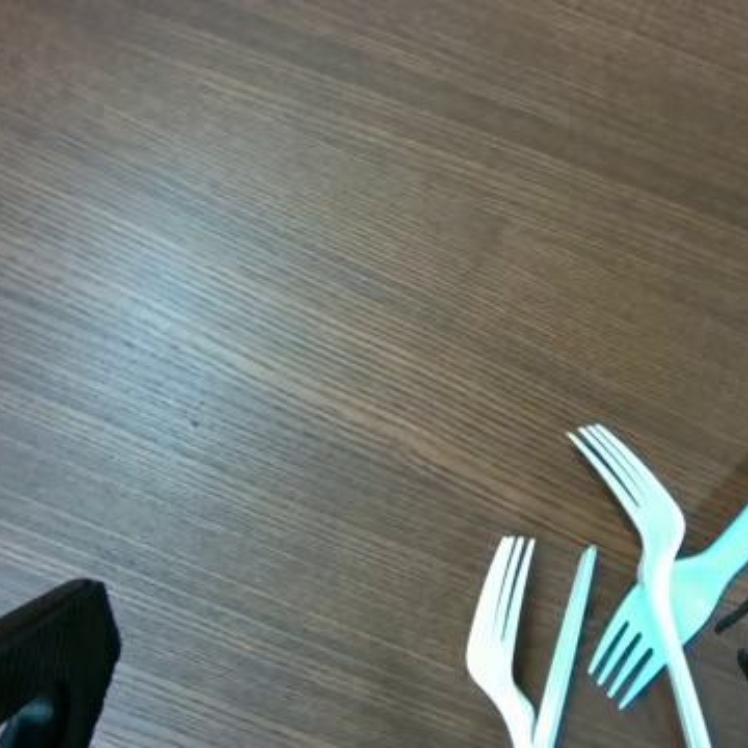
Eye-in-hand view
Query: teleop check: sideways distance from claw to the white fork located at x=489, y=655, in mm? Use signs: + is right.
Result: 18
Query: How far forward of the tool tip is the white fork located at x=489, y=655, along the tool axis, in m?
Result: 0.090
